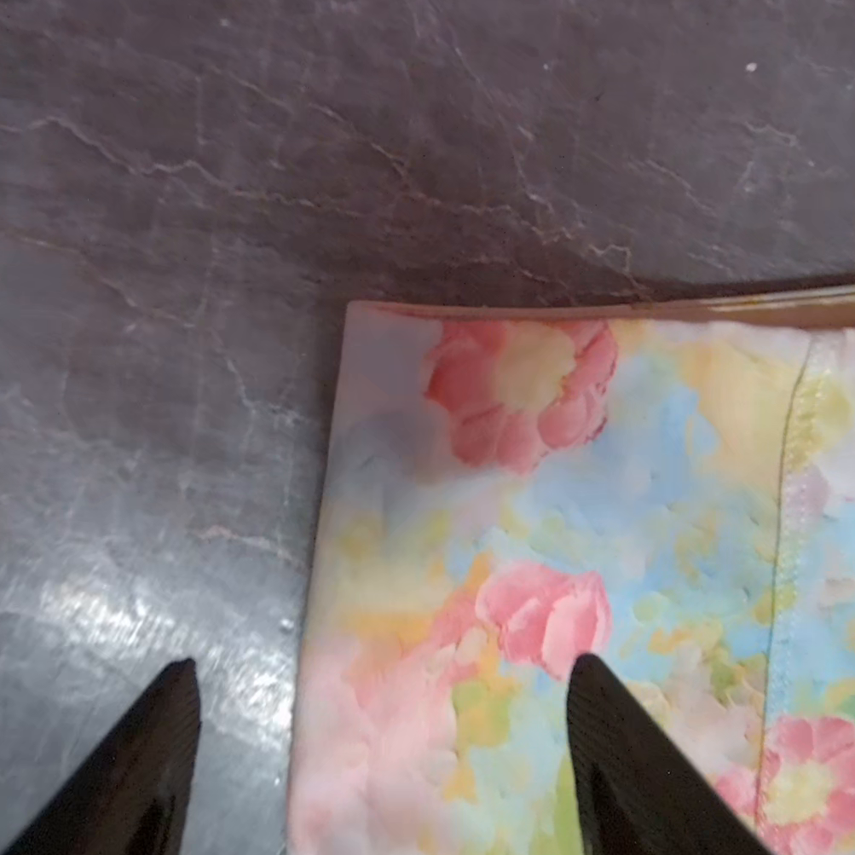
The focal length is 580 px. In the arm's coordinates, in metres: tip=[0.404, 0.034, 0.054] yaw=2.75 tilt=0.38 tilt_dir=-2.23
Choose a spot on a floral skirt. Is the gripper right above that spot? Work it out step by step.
Floral skirt: at (852, 506)
Where the gripper would land: (359, 578)
Error right in the image ≈ 0.127 m
Error up in the image ≈ 0.011 m
Image right, in the arm's axes = (cos(yaw), sin(yaw)) = (cos(2.75), sin(2.75)) = (-0.924, 0.382)
Image up, in the arm's axes = (-sin(yaw), cos(yaw)) = (-0.382, -0.924)
Move = error right · image right + error up · image up = 0.127 · (-0.924, 0.382) + 0.011 · (-0.382, -0.924) = (-0.122, 0.038) m
Target = tip + move = (0.404, 0.034) + (-0.122, 0.038) = (0.282, 0.072) m
Distance to move = √((-0.122)² + 0.038²) = 0.128 m
Lined up (within 0.02 m)? 0.128 ≥ 0.02, so no
